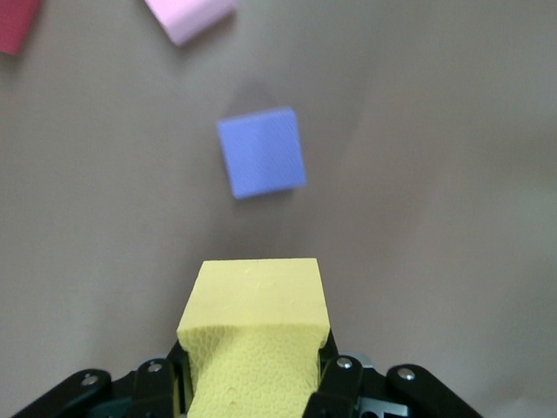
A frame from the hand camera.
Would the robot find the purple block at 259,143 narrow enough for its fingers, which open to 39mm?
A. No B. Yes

A

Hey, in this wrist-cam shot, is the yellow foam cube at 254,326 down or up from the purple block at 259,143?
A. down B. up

A

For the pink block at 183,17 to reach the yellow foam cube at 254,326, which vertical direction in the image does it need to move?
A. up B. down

B

